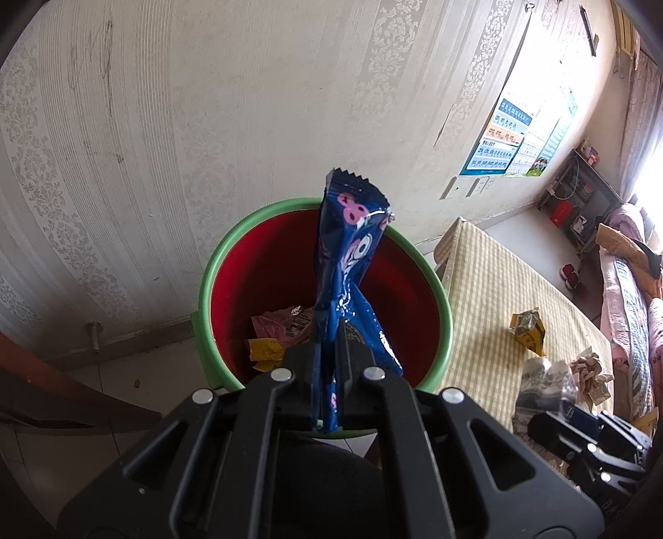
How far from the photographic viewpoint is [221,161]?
314 millimetres

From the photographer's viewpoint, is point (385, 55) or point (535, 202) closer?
point (385, 55)

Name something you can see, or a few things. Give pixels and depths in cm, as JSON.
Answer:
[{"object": "bin", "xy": [207, 282], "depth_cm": 20.7}, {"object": "blue Oreo wrapper", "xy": [352, 265], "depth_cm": 11.2}]

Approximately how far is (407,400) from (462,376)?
0.695ft

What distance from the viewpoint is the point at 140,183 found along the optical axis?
26.3 centimetres

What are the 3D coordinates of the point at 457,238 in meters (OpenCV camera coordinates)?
(0.202, -0.036, 0.370)

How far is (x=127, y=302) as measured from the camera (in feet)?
1.31

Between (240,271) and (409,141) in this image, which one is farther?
(409,141)

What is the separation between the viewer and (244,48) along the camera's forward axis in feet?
0.67

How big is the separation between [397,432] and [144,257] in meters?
0.45

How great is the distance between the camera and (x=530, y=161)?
35.53 inches

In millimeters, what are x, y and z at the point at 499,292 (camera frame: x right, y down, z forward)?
(248, 46, 310)

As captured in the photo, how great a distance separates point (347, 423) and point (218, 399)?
0.133ft

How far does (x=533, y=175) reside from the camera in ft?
3.61

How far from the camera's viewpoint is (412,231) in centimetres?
78.9

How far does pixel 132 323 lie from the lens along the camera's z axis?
17.64 inches

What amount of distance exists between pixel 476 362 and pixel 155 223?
0.47m

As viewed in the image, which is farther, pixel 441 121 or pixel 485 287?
pixel 441 121
